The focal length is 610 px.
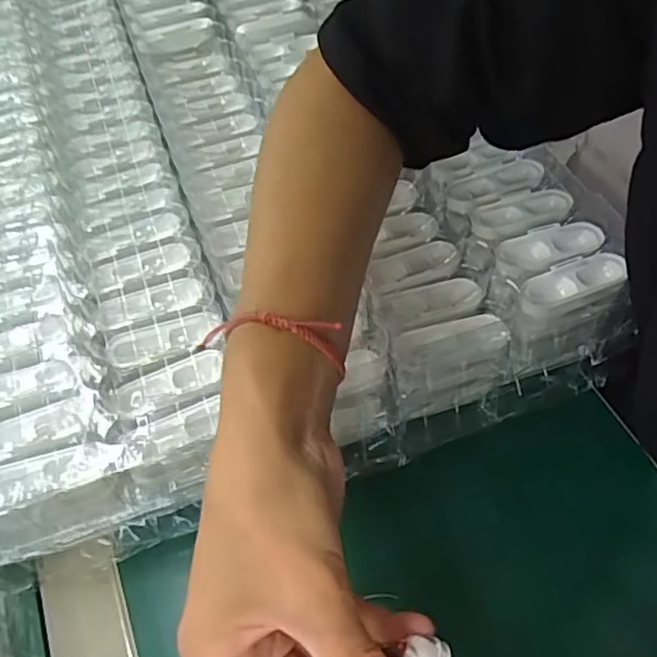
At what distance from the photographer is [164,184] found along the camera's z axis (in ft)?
1.456

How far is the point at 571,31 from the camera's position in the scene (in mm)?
245

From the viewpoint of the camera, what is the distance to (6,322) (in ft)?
1.224

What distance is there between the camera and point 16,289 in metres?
0.390

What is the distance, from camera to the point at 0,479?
0.309 m

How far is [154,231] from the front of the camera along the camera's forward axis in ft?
1.325

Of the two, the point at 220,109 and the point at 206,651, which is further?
the point at 220,109

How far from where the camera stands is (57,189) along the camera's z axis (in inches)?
17.34

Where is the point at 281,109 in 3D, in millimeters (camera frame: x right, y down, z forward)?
(-23, -107, 319)

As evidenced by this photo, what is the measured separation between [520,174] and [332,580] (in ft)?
0.988

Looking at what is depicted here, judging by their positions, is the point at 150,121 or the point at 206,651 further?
the point at 150,121

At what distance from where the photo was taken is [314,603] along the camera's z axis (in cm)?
19.5

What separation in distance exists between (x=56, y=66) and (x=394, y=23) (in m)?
0.382

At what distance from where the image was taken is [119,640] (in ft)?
1.015

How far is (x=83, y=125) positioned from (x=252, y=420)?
376 mm

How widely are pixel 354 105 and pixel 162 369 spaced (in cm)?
17.1

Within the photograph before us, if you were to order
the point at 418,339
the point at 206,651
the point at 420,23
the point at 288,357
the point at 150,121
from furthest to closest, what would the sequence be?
the point at 150,121 > the point at 418,339 > the point at 420,23 > the point at 288,357 > the point at 206,651

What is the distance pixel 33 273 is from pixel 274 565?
0.275 meters

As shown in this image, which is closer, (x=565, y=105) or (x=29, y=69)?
(x=565, y=105)

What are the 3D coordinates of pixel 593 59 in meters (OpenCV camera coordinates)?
(0.106, -0.106, 0.250)

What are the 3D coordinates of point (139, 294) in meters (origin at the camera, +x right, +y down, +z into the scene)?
(-0.112, -0.018, 0.377)

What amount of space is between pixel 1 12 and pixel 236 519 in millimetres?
601

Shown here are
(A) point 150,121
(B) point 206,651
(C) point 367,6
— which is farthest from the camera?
(A) point 150,121
